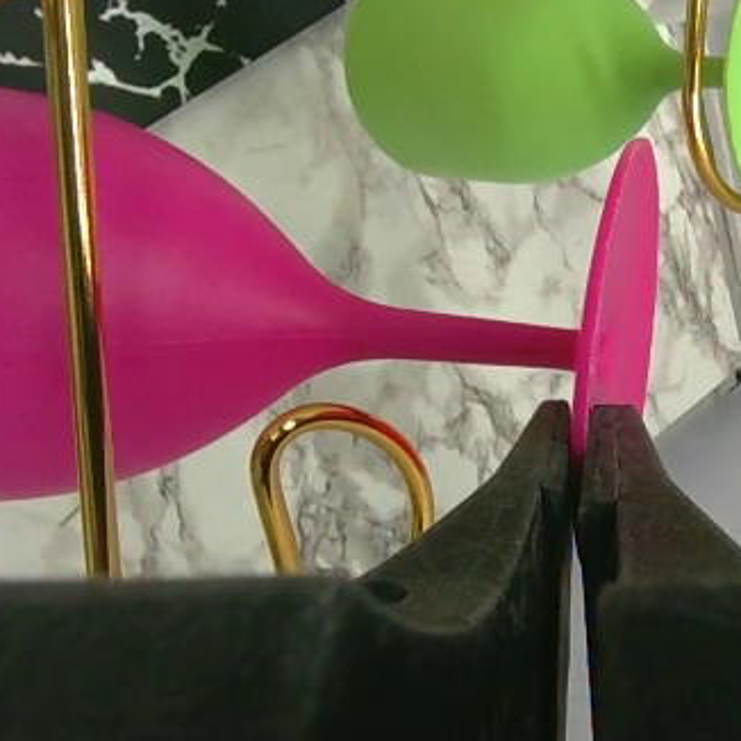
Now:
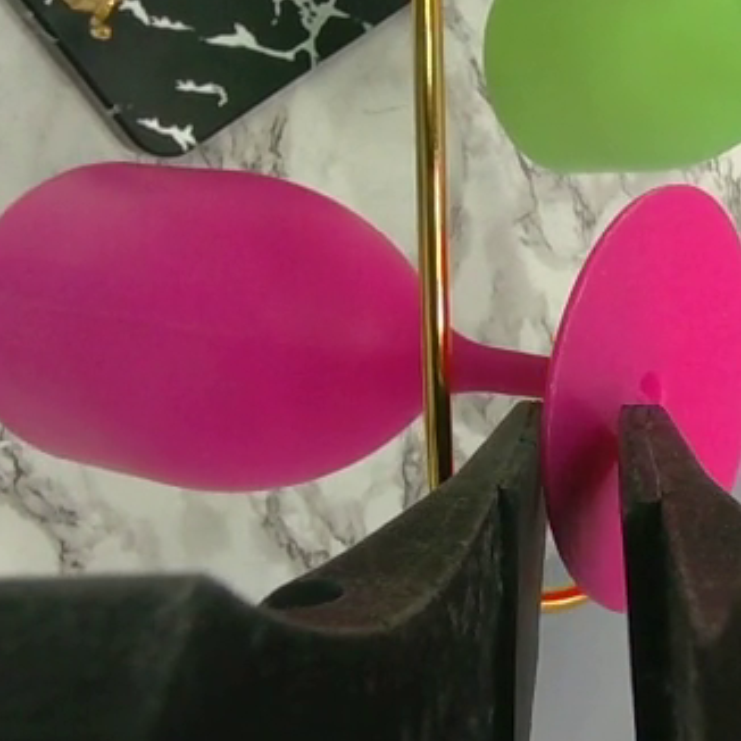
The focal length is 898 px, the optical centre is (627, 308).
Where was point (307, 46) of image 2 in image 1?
[176, 82]
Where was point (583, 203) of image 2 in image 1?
[495, 240]
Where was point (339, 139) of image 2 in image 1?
hidden
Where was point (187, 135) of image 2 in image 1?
hidden
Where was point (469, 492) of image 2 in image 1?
on the gripper
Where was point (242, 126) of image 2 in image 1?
hidden
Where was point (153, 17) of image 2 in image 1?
out of view
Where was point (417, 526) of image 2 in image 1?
on the gripper
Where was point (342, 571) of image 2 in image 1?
on the gripper
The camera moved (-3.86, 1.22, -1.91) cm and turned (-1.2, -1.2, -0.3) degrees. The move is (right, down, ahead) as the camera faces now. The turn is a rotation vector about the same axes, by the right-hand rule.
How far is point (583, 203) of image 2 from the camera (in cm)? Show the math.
Match in image 1: (495, 240)
Lens distortion: small
With the camera's turn undone = (495, 240) rotated by (1.2, 1.2, 0.3) degrees = (514, 221)
Shift in x = 514 - 583 = -69 px
Pixels from centre = 514 - 627 = -113 px
Depth = (focal length * move right - pixels from centre * move ahead) / shift = (898 * (-3.86) - (-113) * (-1.91)) / (-69) = (-3466.28 - 215.83) / (-69) = -3682.11 / (-69) = 53.4 cm
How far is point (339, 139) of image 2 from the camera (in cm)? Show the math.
Match in image 1: hidden, so can't triangulate
Estimated depth ~ 42.1 cm
